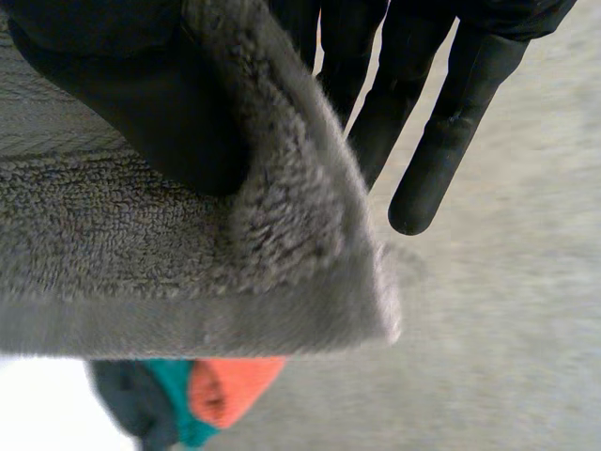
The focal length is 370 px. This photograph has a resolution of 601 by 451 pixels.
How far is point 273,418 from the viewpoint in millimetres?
995

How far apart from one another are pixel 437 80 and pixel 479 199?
219 mm

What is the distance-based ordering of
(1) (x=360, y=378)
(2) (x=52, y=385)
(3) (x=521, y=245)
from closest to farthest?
(2) (x=52, y=385) → (3) (x=521, y=245) → (1) (x=360, y=378)

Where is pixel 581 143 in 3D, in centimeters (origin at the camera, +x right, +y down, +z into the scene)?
(44.9, -12.5, 57.8)

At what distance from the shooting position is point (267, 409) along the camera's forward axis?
39.00 inches

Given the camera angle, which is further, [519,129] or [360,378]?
[360,378]

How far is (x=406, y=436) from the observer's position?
87.4cm

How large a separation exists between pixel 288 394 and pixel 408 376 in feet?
1.028

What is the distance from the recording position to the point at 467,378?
0.774m

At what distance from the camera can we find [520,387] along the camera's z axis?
74.4 centimetres

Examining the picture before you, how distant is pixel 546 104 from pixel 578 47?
0.085 metres

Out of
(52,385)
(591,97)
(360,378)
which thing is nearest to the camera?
(52,385)

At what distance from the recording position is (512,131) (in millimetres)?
601

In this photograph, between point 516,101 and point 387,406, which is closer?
point 516,101

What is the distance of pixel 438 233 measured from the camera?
694 millimetres

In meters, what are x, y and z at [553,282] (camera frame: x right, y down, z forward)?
(0.461, 0.108, 0.659)

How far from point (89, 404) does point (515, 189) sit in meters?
0.681

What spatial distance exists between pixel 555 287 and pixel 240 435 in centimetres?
89.7

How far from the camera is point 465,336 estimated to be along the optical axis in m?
0.745

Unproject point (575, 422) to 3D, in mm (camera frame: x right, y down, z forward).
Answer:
(556, 400, 734)

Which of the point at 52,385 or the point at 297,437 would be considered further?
the point at 297,437

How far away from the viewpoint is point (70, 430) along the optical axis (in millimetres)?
349

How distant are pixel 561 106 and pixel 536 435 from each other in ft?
2.179
